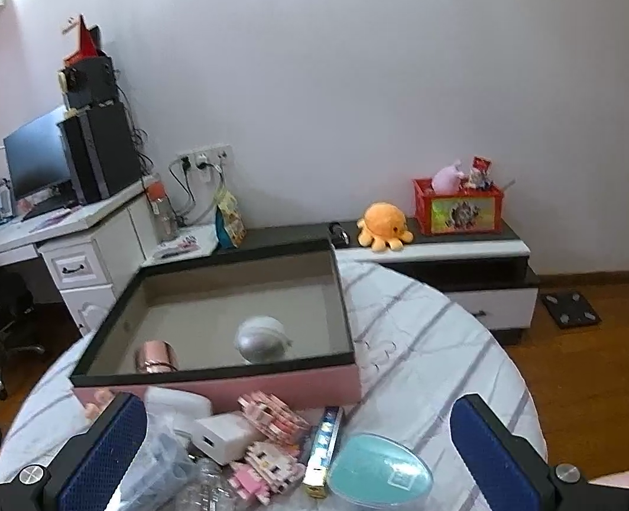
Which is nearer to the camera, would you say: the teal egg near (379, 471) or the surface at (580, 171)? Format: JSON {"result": "teal egg near (379, 471)"}
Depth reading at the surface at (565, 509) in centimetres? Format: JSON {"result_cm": 4.7}
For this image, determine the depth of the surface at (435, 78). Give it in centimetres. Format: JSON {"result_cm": 127.0}
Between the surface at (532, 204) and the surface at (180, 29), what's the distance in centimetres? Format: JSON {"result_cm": 169.6}
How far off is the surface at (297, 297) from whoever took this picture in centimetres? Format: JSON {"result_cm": 46.7}
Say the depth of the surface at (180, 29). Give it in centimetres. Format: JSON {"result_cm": 123.5}
